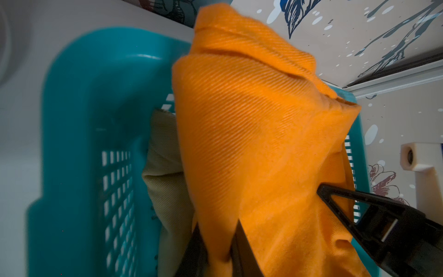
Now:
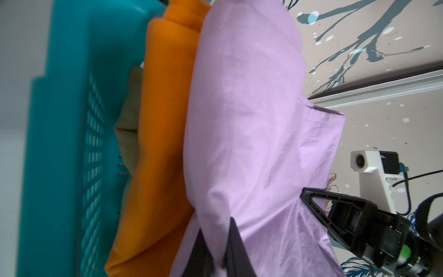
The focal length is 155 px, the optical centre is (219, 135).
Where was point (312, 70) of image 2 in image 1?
[359, 52]
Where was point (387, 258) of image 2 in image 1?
moved
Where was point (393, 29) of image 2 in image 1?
out of view
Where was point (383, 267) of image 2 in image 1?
out of view
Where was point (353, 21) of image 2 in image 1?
out of view
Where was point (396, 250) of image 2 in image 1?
moved
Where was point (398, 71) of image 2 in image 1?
out of view
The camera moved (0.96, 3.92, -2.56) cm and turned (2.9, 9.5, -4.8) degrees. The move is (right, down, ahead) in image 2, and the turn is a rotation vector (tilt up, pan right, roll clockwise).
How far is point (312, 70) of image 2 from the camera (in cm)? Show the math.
Match in image 1: (359, 52)
Lens distortion: small
Without the rotation = (359, 52) rotated by (-2.9, -9.5, 4.8) degrees = (321, 80)
Disparity in y = 80 - 70 = 10 px
Pixels from centre = 80 - 135 = -55 px
Depth = (focal length * move down - pixels from centre * move ahead) / disparity = (155 * 3.92 - (-55) * (-2.56)) / 10 = (607.6 - 140.8) / 10 = 466.8 / 10 = 46.7 cm
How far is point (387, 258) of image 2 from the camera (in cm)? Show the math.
Match in image 1: it moved, so can't triangulate
Depth ≈ 17.0 cm
